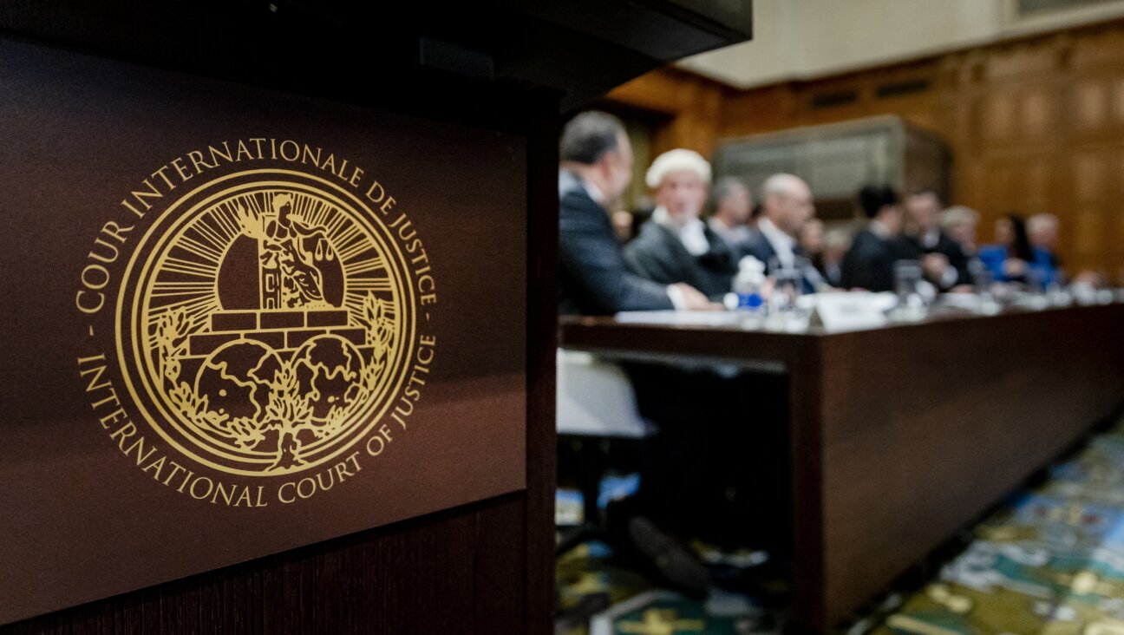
Question: please estimate depth for the spot at pixel (523, 173)
Answer in metres.
Answer: 0.919

Question: What's the z-distance of the bald man seen at (783, 226) from the camera, in metres?
Answer: 3.848

Question: Estimate how far from the lens the spot at pixel (511, 509) is. Answer in metres.
Answer: 0.927

Question: distance from camera to the person in dark suit seen at (623, 293), in metres?
Answer: 2.304

Question: What distance separates the person in dark suit seen at (623, 293) from the bald man seen at (783, 226), in metres?
Answer: 1.798

Question: What depth would a depth sensor at the camera report for the man with gray hair seen at (595, 228), in metres?
Answer: 2.256

Question: Which is farther away in this picture, the spot at pixel (132, 153) or the spot at pixel (457, 229)?
Answer: spot at pixel (457, 229)

Question: What distance is there between the spot at pixel (457, 229) and the man with gray hair seen at (595, 228), in metres?
Answer: 1.398

